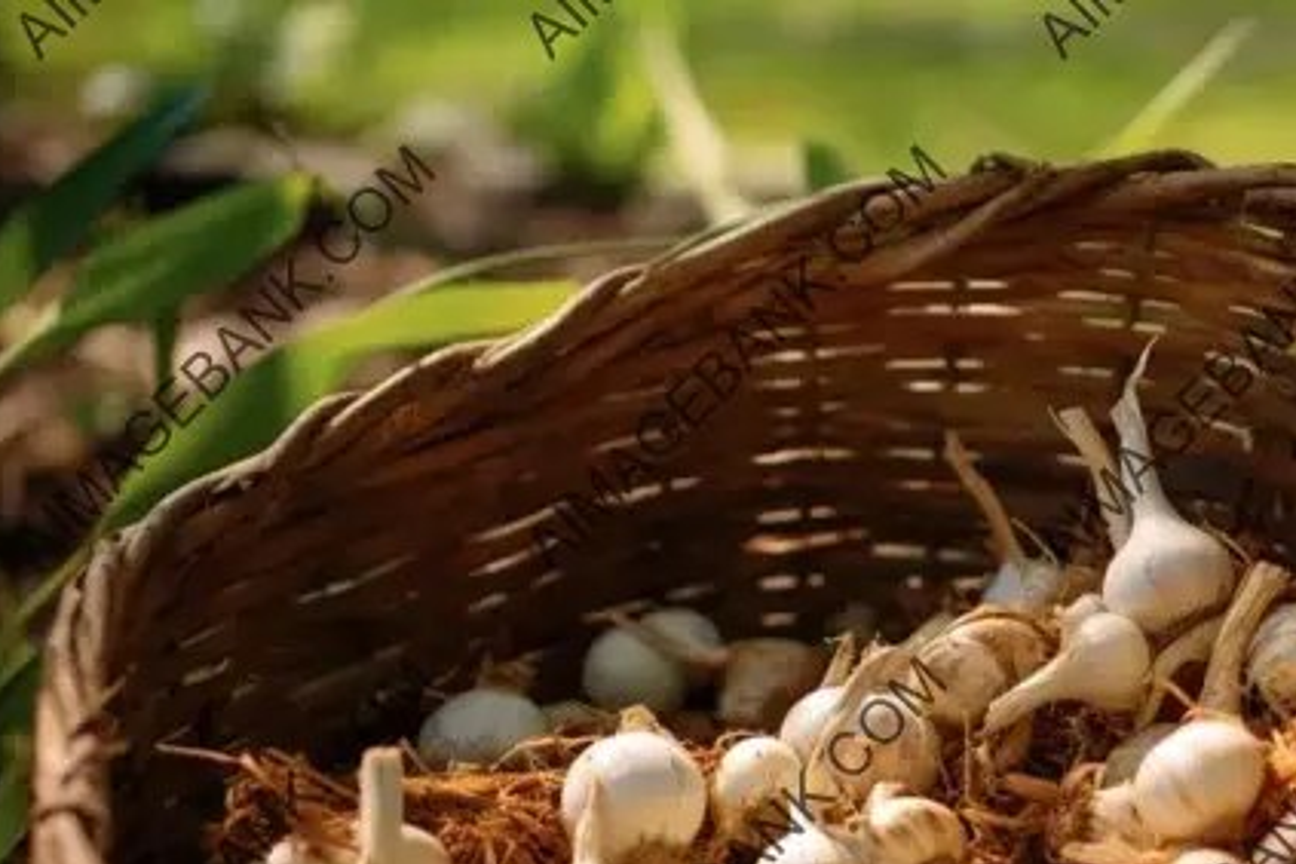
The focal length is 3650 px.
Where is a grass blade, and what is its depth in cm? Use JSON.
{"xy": [1178, 90], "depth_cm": 162.0}
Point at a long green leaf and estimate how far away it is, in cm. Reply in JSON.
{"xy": [323, 375], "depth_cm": 146.4}
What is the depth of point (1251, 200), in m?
1.334
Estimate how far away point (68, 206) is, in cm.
152.7
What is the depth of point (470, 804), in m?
1.307
